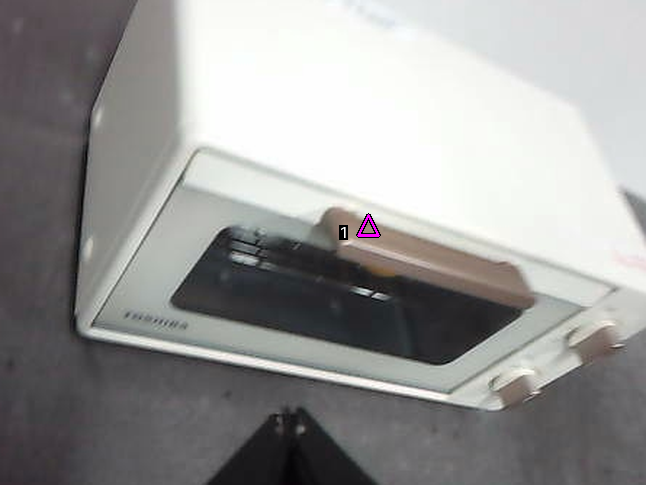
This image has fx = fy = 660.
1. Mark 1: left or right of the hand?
Right.
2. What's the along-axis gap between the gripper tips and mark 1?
Approximately 21.5cm.
